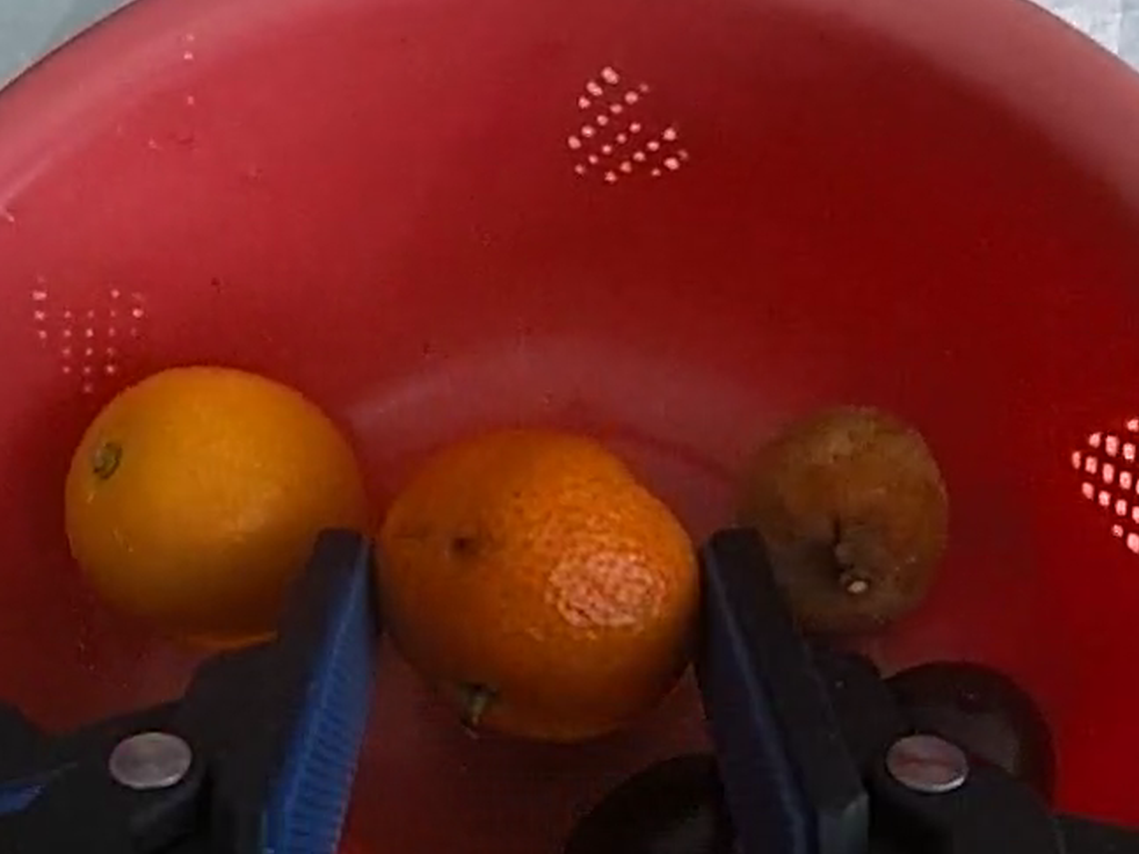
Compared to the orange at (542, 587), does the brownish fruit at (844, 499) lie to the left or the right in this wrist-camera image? right
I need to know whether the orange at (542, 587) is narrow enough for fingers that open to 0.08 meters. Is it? yes
